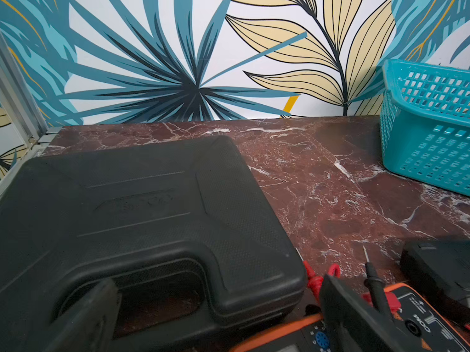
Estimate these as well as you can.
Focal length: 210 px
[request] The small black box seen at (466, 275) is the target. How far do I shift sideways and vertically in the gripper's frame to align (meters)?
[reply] right 0.207 metres, down 0.068 metres
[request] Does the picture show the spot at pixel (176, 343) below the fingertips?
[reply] yes
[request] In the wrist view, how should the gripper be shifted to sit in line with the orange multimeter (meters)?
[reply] right 0.052 metres, down 0.066 metres
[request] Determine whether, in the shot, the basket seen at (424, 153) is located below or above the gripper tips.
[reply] above
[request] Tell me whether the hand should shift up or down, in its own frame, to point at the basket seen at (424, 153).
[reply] down
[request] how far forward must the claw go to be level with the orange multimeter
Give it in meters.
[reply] 0.012 metres
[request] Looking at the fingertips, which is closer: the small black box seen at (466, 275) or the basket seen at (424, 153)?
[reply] the small black box
